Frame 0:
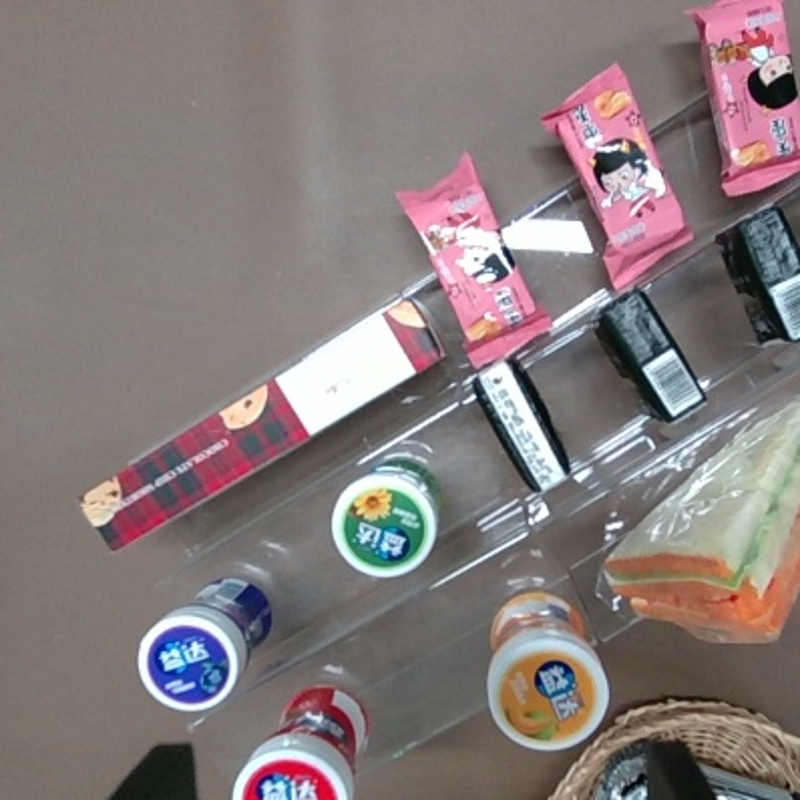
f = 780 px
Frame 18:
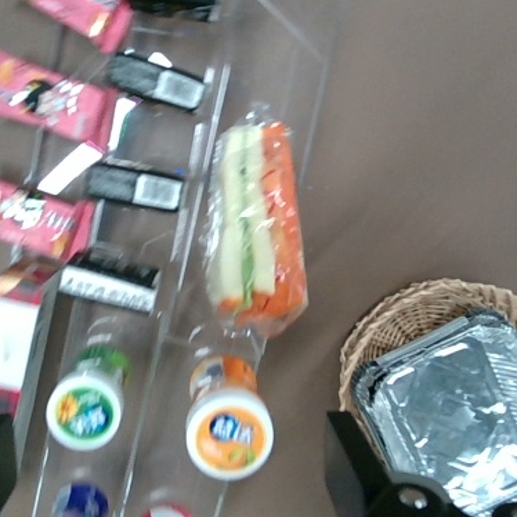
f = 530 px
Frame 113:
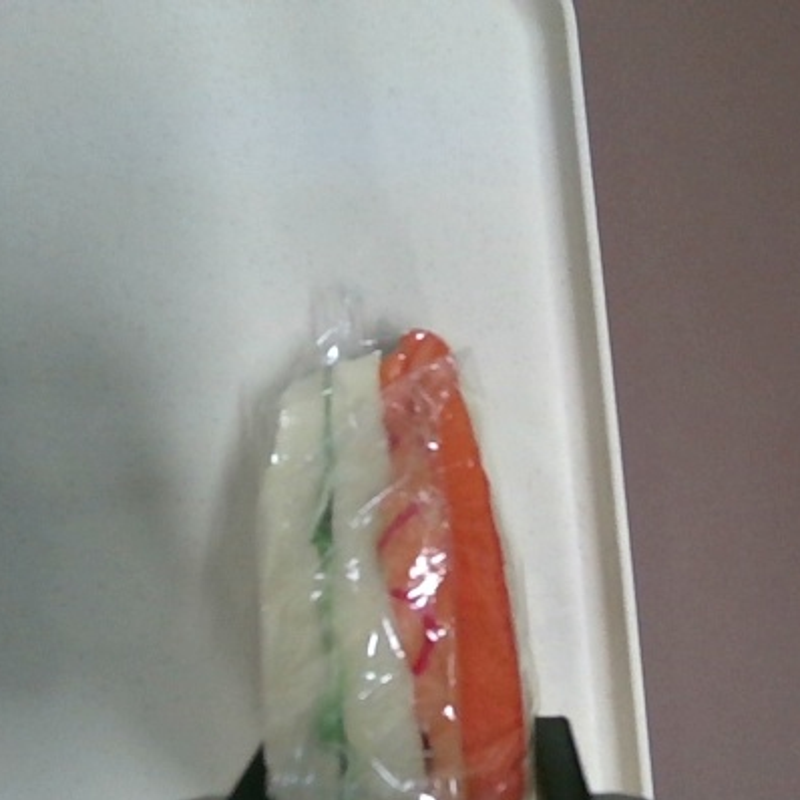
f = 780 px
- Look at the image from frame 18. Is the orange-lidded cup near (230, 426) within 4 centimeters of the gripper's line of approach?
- no
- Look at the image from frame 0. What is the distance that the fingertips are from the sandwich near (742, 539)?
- 21 centimeters
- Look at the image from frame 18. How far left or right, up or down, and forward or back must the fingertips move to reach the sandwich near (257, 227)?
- 4 centimeters right, 4 centimeters up and 18 centimeters forward
